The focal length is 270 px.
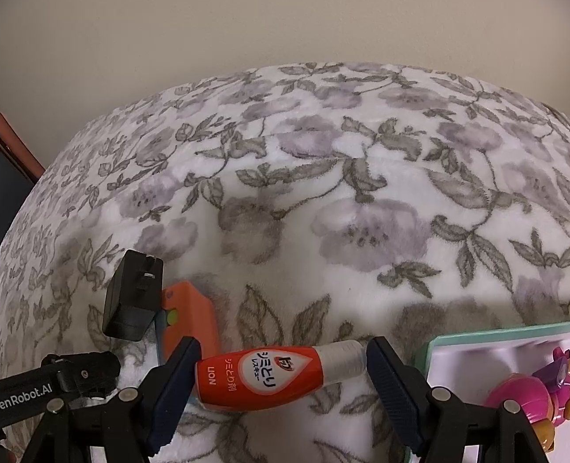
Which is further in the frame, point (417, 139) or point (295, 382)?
point (417, 139)

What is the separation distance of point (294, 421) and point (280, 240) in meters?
0.11

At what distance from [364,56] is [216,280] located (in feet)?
1.15

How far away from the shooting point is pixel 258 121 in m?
0.27

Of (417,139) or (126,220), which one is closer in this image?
(417,139)

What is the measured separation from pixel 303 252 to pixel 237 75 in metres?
0.35

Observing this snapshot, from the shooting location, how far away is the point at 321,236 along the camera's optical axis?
0.17 metres

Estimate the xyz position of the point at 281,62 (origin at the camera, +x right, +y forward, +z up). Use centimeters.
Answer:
(-0.5, 36.2, 26.6)

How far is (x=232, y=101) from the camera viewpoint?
321mm

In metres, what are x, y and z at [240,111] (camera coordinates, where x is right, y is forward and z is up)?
(-0.051, 0.297, 0.144)

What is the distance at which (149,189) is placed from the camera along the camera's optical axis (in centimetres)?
24.6

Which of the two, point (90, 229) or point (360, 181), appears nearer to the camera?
point (360, 181)

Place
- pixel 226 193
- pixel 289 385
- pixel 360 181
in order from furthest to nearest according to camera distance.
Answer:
1. pixel 226 193
2. pixel 360 181
3. pixel 289 385

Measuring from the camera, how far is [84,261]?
0.729 feet

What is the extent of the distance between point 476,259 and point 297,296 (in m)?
0.11

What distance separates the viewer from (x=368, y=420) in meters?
0.10

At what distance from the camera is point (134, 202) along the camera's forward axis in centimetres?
24.1

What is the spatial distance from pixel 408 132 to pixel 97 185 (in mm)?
380

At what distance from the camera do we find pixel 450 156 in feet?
0.60

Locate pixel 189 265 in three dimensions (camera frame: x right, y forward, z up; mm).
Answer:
(-68, 184, -23)

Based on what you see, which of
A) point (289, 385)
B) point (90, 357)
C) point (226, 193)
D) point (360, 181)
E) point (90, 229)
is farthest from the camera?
point (90, 229)

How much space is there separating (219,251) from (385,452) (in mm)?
161

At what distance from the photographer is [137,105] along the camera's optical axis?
464 millimetres
